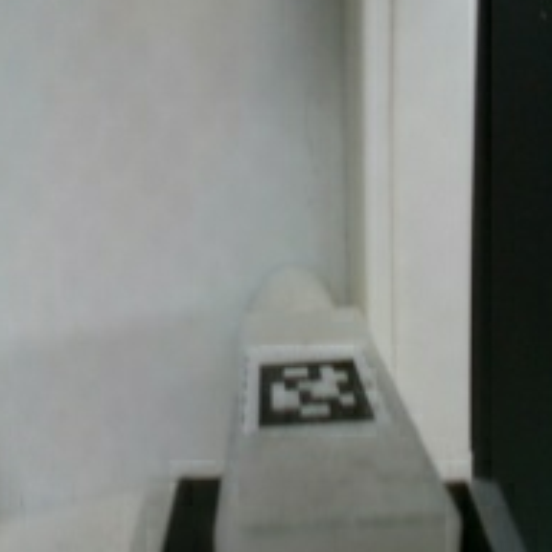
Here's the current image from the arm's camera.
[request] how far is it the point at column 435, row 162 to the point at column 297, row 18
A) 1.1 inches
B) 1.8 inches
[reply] B
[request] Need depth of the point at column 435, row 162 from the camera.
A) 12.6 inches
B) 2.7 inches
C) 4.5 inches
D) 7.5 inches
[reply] C
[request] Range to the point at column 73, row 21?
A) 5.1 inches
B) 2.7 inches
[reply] A
